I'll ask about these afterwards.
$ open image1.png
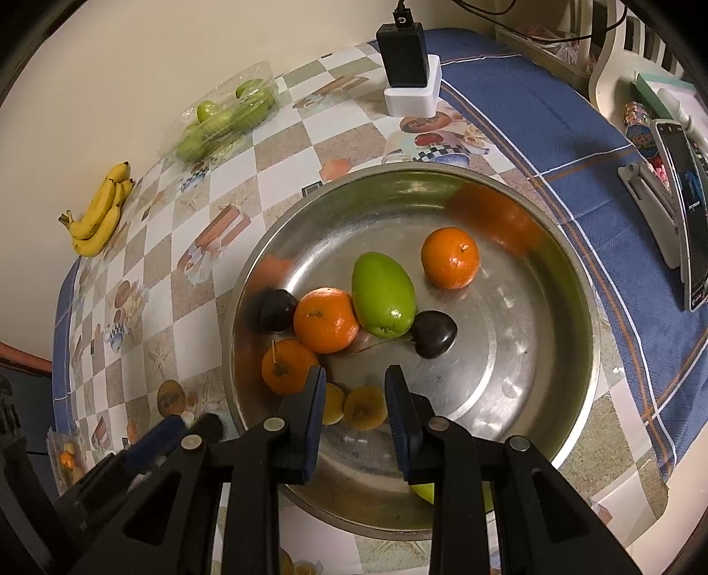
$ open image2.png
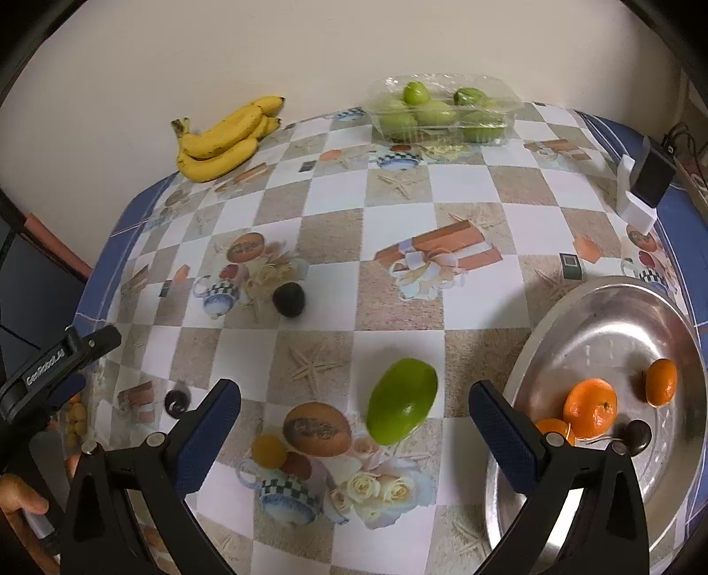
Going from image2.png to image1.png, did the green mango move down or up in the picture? Up
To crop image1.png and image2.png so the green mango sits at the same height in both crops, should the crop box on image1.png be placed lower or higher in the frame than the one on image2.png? Higher
